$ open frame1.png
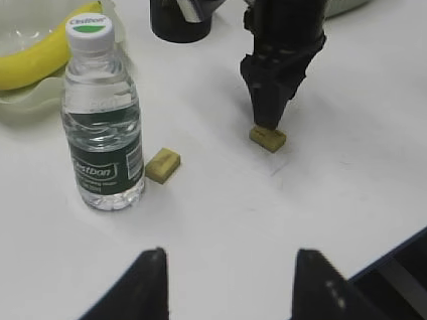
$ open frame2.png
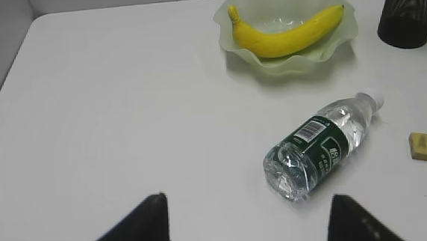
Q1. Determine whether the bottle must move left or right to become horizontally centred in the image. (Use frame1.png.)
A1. right

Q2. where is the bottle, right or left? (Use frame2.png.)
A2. right

